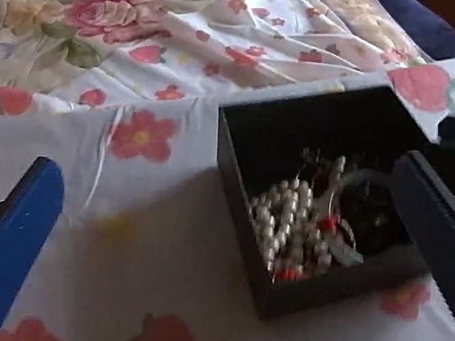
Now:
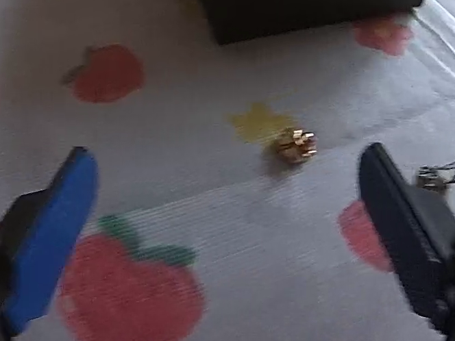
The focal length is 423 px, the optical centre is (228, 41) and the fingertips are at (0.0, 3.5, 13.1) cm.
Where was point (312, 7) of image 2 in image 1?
[342, 292]
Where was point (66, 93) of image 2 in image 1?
out of view
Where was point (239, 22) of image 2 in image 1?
[279, 309]
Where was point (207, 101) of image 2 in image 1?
out of view
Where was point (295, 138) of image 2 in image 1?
out of view
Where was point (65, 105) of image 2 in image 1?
out of view
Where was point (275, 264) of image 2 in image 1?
out of view
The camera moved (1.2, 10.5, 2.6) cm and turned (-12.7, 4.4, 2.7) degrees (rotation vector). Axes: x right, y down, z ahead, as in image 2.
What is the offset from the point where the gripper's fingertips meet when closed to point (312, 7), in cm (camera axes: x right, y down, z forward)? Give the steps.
In image 1: (342, 292)
Lens distortion: too large to triangulate
Estimated depth ~ 19.9 cm
Right of the camera = (x - centre x) * depth / focal length = (312 - 228) * 19.9 / 423 = 4.0 cm
Down from the camera = (y - centre y) * depth / focal length = (7 - 41) * 19.9 / 423 = -1.6 cm
Offset = (right, down, depth) - fingertips = (4.0, -1.6, 19.9) - (0.0, 3.5, 13.1) = (4.0, -5.1, 6.8) cm
Between the fingers? no
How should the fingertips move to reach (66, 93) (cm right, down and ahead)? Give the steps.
In image 1: out of view, so can't triangulate
Estimated depth ~ 17.6 cm
Right of the camera ~ -7.2 cm
Down from the camera ~ 2.3 cm
Offset = (right, down, depth) - fingertips = (-7.2, 2.3, 17.6) - (0.0, 3.5, 13.1) = (-7.2, -1.2, 4.5) cm
Between the fingers? no
